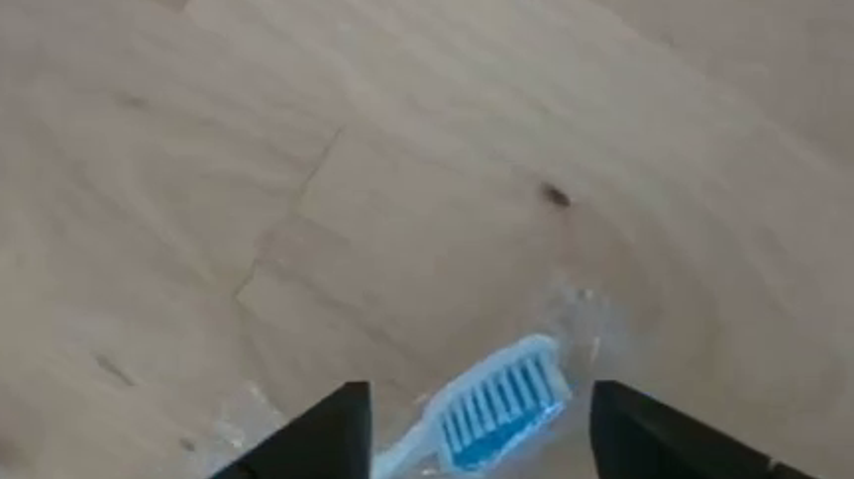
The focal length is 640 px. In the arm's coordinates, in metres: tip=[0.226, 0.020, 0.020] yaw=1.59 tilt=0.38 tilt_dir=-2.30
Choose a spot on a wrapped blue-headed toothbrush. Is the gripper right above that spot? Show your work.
Wrapped blue-headed toothbrush: pixel (488, 412)
Spot straight below the gripper: (499, 380)
Offset right in the picture ≈ -0.001 m
Offset up in the picture ≈ -0.006 m
Picture right, in the arm's axes = (cos(yaw), sin(yaw)) = (cos(1.59), sin(1.59)) = (-0.019, 1.000)
Picture up, in the arm's axes = (-sin(yaw), cos(yaw)) = (-1.000, -0.019)
Move = offset right · picture right + offset up · picture up = -0.001 · (-0.019, 1.000) + (-0.006) · (-1.000, -0.019) = (0.006, -0.001) m
Goal = tip + move = (0.226, 0.020) + (0.006, -0.001) = (0.232, 0.019) m
Length of the move = √(0.006² + (-0.001)²) = 0.006 m
Lined up (within 0.02 m)? 0.006 < 0.02, so yes
